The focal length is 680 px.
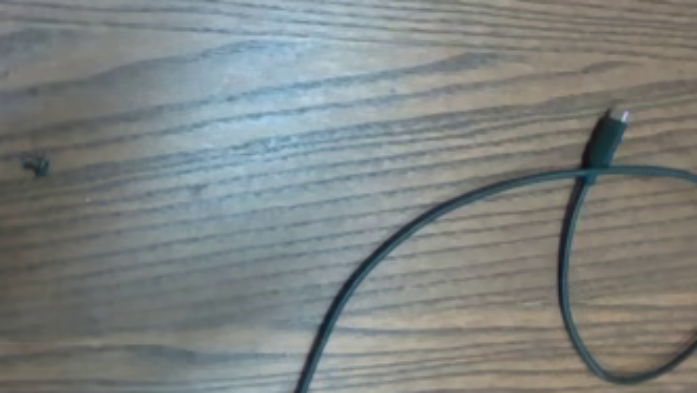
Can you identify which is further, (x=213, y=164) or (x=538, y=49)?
(x=538, y=49)

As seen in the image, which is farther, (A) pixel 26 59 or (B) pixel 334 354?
(B) pixel 334 354

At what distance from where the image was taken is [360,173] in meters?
0.306

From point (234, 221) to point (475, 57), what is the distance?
132 mm

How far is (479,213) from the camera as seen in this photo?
0.322 meters

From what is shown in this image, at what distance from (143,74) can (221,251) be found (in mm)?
77

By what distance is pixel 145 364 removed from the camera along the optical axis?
0.286 meters

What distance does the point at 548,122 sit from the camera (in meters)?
0.329

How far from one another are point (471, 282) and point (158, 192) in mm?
148

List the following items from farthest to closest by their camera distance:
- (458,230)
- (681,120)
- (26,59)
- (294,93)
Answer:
(681,120)
(458,230)
(294,93)
(26,59)

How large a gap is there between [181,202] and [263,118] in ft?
0.160

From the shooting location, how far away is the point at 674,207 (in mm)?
351

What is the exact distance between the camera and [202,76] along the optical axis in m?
0.287

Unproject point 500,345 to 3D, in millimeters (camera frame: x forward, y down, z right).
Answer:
(329, 74, 76)

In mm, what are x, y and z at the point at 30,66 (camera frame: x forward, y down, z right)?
(270, -49, -120)

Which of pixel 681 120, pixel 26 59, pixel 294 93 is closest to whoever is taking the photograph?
pixel 26 59

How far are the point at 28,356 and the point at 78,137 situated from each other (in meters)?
0.089

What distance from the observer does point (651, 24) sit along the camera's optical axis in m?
0.341

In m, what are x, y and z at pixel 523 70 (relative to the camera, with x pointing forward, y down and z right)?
(0.324, -0.059, 0.083)

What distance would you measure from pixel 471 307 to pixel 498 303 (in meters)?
0.015

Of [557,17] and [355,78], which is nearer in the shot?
[355,78]

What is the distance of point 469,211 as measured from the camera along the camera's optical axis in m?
0.321

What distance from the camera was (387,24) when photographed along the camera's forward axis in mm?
306
